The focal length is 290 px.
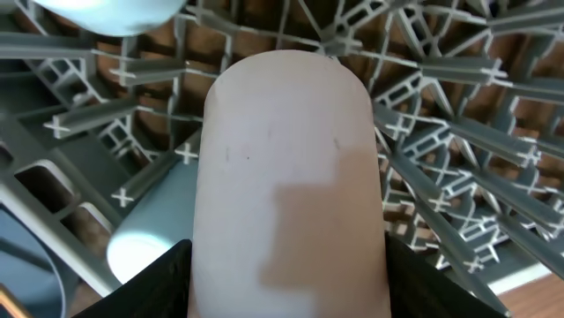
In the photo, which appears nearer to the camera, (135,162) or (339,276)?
(339,276)

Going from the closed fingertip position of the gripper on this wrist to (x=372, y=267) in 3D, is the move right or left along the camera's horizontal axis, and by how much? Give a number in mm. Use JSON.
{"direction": "right", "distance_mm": 26}

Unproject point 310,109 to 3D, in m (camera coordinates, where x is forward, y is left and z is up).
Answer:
(0.086, -0.009, 0.015)

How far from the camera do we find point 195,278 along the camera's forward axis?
81 mm

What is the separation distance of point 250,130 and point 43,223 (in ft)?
0.556

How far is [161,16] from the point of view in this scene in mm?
168

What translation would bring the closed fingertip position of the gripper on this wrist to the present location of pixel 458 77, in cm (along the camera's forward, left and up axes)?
(7.0, -10.4, 8.1)

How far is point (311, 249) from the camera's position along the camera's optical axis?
72 mm

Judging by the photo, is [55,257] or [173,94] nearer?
[173,94]

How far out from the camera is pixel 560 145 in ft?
0.697

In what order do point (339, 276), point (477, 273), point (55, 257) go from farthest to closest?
point (477, 273)
point (55, 257)
point (339, 276)

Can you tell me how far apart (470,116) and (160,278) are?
0.254m

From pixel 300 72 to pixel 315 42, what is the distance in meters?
0.131

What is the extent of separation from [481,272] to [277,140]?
29.0 cm

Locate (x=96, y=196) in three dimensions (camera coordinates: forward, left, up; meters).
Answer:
(0.212, 0.137, -0.029)

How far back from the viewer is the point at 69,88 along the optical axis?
0.764ft

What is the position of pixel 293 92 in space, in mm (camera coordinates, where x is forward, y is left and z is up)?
(88, -4, 20)

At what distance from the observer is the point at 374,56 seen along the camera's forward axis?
7.94 inches

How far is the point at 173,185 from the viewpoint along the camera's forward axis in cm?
20.6

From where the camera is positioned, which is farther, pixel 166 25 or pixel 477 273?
pixel 477 273

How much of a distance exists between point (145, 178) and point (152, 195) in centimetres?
1.4

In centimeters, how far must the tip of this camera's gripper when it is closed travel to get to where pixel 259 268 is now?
2.5

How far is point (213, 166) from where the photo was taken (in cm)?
8.7

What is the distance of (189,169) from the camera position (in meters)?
0.223

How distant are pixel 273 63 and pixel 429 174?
0.202 m

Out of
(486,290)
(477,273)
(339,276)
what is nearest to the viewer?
(339,276)

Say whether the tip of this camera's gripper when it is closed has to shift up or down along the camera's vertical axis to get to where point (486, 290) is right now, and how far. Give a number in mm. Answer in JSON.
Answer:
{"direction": "down", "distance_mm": 62}
